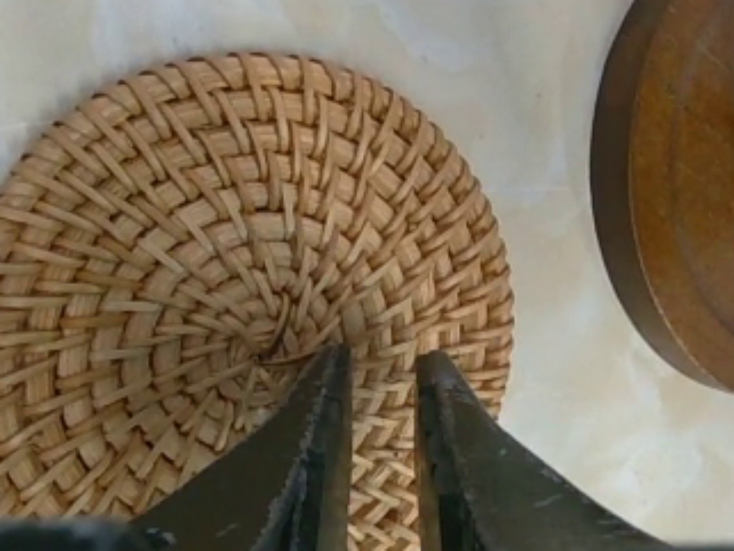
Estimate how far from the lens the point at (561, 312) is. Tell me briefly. Depth: 179 millimeters.
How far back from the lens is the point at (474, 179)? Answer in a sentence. Its depth is about 162 millimeters.
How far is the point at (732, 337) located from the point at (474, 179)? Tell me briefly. Straight line: 69 millimeters.
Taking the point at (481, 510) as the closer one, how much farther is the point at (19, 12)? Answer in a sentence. The point at (19, 12) is farther by 49 millimeters.
